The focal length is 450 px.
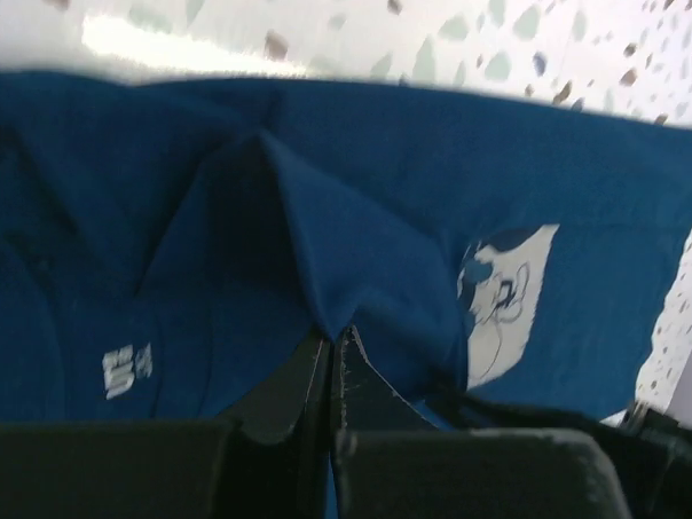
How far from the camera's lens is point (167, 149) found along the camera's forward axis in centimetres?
17.5

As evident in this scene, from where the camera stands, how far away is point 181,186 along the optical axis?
0.598 feet

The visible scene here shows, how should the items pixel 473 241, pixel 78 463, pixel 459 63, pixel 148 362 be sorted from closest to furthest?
pixel 78 463
pixel 148 362
pixel 459 63
pixel 473 241

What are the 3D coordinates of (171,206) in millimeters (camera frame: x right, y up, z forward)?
(-71, 22, 183)

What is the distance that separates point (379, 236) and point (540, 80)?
16.2 cm

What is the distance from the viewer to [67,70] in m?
0.154

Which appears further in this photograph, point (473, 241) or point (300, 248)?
point (473, 241)

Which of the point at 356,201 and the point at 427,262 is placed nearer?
the point at 356,201

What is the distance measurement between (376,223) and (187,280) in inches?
3.60

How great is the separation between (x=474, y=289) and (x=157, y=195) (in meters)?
0.218

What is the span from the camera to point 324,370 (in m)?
0.100

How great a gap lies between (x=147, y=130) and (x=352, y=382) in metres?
0.130

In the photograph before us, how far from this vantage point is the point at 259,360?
0.229 metres

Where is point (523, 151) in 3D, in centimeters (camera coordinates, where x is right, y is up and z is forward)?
(11.5, 7.0, 28.6)

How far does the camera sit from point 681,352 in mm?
624

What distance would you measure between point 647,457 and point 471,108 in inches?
7.47

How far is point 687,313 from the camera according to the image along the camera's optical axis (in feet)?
1.916

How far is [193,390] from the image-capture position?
21.7 centimetres

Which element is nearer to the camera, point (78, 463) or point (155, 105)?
point (78, 463)

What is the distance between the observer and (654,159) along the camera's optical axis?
38.3cm

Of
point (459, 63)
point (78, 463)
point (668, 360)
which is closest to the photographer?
point (78, 463)

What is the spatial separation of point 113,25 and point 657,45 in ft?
1.258

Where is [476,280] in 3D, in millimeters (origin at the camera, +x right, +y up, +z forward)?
(91, -14, 310)
